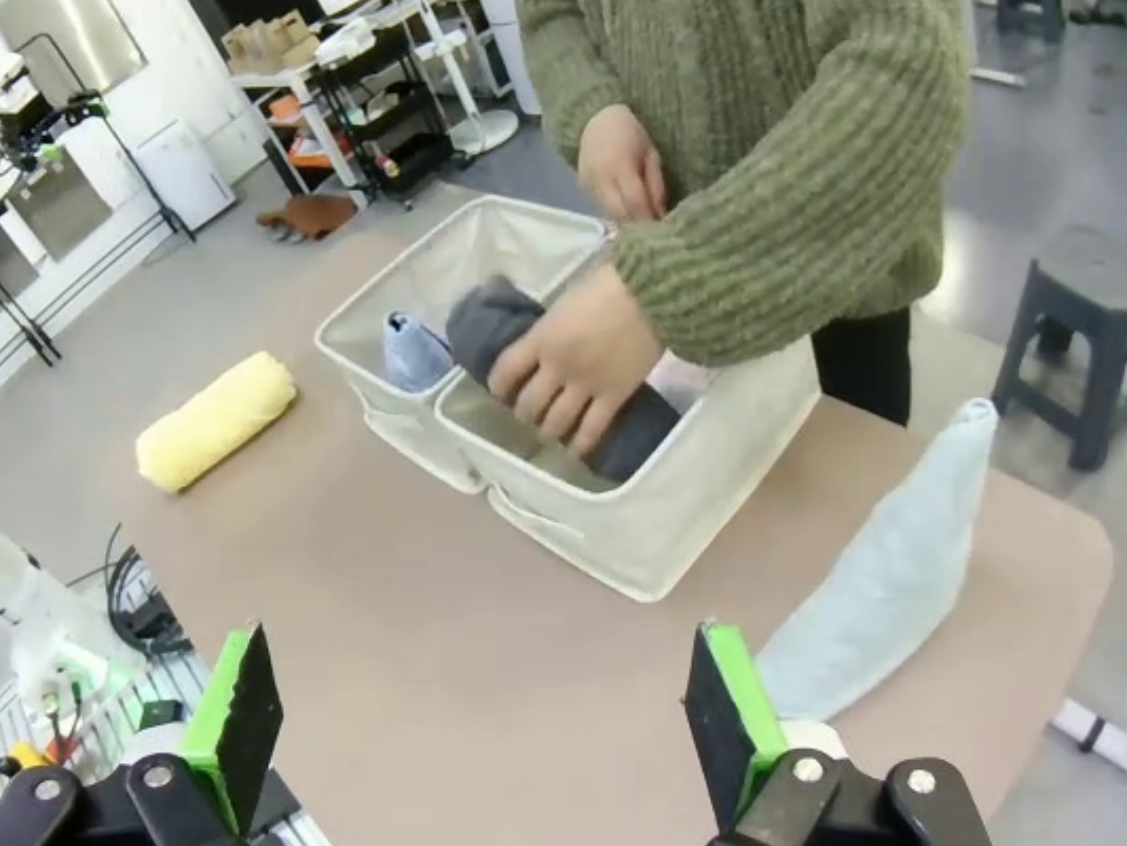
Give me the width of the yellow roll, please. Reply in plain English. Side to side, the width of the yellow roll is about 3.5 inches.
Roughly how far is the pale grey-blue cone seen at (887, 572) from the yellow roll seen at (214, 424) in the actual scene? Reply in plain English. The Euclidean distance from the pale grey-blue cone to the yellow roll measures 30.9 inches.
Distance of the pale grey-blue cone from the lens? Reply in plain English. Measured from the camera, the pale grey-blue cone is 16.8 inches away.
